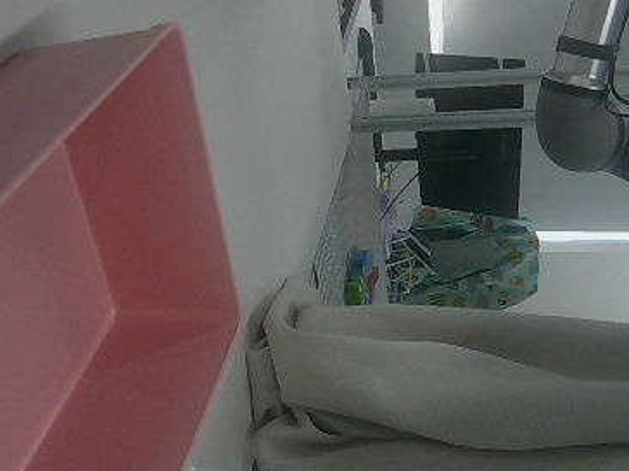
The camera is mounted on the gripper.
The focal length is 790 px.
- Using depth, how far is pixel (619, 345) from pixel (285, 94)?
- 57.0 centimeters
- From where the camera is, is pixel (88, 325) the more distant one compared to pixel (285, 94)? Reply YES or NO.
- NO
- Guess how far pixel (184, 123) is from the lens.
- 52.4 centimeters
